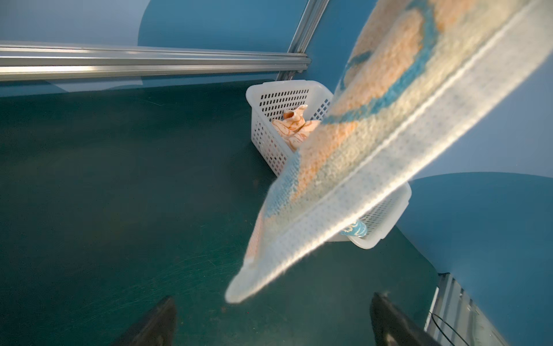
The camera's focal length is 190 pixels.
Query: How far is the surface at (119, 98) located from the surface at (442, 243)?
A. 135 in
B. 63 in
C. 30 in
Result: C
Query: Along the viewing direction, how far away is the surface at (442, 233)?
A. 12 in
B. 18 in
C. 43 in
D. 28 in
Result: B
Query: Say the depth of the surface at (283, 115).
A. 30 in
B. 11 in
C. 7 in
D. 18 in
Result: D
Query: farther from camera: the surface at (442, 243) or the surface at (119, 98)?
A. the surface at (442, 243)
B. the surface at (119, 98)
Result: A
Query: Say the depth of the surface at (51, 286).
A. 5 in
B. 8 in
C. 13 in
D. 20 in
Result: B
